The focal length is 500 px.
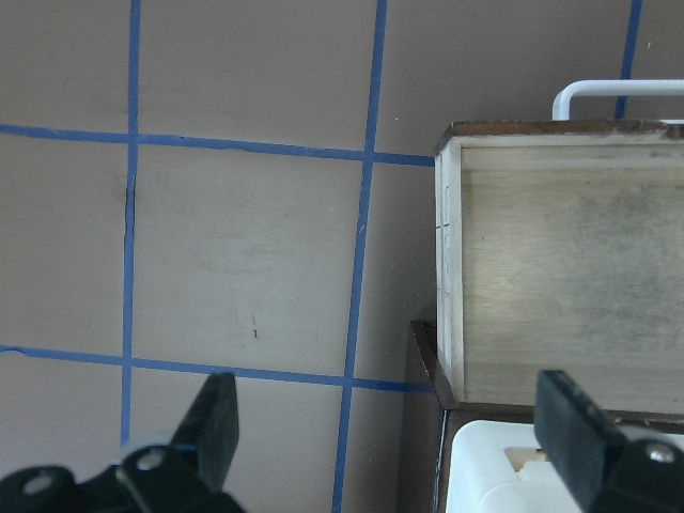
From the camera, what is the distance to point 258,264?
0.517m

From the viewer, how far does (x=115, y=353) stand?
0.534 meters

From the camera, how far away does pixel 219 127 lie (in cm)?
50.0

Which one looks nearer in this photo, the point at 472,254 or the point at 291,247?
the point at 472,254

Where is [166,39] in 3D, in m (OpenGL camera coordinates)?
(-0.182, 0.213, -0.491)

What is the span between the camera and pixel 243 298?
1.712 feet

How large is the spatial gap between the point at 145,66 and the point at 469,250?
364mm

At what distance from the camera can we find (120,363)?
0.535 metres

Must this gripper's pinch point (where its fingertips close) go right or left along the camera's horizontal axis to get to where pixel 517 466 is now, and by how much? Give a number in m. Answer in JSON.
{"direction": "right", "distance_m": 0.077}

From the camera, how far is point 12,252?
524mm

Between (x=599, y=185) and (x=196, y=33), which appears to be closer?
(x=599, y=185)

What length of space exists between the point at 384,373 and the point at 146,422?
0.866 feet

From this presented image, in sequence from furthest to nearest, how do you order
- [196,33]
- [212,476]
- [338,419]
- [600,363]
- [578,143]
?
[338,419] > [196,33] > [600,363] > [578,143] > [212,476]

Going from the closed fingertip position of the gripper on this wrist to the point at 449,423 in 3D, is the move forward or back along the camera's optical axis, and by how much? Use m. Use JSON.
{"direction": "forward", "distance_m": 0.150}

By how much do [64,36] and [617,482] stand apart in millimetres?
584

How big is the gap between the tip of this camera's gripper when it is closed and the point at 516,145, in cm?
22.9

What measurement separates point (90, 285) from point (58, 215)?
3.14 inches

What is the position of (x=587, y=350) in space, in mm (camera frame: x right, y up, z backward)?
(184, -74, -388)

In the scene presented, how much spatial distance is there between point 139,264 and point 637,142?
461 millimetres

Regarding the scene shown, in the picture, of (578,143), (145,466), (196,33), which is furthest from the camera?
(196,33)

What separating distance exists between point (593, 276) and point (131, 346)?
0.454 m

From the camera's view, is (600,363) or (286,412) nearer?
(600,363)

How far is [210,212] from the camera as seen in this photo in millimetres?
511

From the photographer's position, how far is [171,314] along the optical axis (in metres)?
0.527

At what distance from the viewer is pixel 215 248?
0.516 metres

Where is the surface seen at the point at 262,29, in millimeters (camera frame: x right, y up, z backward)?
(-86, 220, -487)

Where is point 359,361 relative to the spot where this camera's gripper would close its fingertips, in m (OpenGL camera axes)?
(-0.002, -0.074, -0.367)
